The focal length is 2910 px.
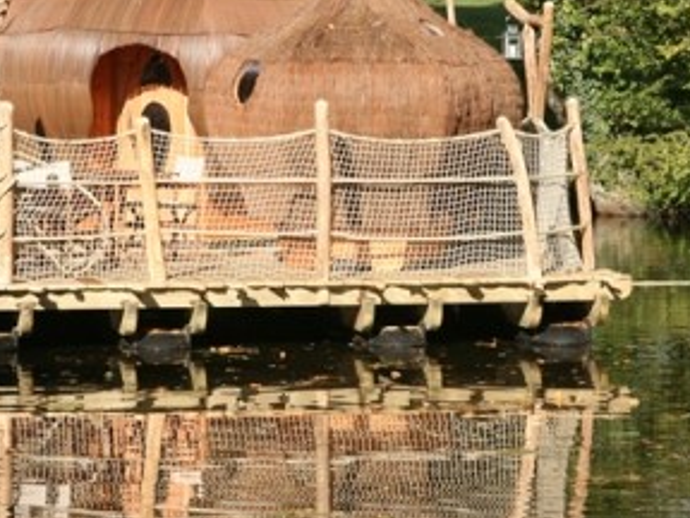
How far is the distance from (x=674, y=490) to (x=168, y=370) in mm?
6977

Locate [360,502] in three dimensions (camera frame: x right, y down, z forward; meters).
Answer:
(0.10, 1.51, 18.10)

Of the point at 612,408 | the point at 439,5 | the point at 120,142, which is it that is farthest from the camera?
the point at 439,5

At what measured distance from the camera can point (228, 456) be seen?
20004mm

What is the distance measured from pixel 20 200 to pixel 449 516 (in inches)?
356

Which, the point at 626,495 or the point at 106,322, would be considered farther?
the point at 106,322

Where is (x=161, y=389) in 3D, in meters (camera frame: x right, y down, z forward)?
(-1.47, 1.05, 23.42)

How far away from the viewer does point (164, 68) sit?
3268 cm

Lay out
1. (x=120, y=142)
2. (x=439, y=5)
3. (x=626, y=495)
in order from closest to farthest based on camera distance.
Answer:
1. (x=626, y=495)
2. (x=120, y=142)
3. (x=439, y=5)

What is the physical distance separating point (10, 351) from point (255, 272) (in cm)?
224

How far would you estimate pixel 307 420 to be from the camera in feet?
71.3

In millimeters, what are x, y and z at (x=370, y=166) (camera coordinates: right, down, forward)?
(230, -844, 26617)

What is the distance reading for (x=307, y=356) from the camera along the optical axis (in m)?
25.7

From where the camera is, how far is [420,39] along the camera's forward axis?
27.9 m

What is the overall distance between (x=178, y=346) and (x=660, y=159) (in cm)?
1834

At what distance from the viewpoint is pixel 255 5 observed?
103 feet

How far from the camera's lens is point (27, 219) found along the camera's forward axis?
25.6 metres

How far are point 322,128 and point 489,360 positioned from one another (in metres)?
2.52

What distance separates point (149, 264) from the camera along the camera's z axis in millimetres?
25059

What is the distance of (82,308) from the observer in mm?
24922

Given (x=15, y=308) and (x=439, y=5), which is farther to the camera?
(x=439, y=5)

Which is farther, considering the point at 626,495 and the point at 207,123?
the point at 207,123

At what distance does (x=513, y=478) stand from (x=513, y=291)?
6.68 m
